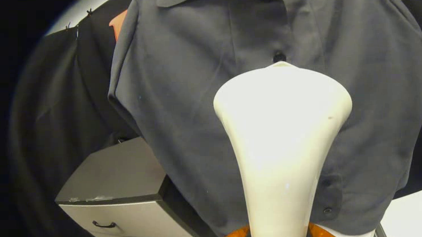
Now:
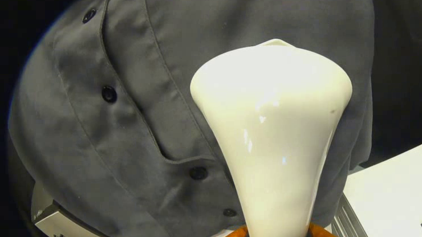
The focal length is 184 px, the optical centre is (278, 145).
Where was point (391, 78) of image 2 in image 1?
out of view
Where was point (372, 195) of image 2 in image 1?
[402, 219]
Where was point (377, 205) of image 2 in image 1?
[405, 228]
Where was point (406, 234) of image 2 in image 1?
out of view
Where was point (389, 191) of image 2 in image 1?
[415, 217]
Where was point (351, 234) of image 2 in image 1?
out of view
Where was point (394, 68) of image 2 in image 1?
out of view
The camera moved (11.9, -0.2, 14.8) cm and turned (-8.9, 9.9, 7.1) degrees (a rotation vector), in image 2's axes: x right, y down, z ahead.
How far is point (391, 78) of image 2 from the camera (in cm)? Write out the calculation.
In image 1: out of view, so can't triangulate
Depth by eye ~ 76.7 cm
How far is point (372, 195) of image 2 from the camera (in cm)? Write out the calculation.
In image 1: (402, 219)
Lens distortion: too large to triangulate
Depth by eye ~ 59.2 cm
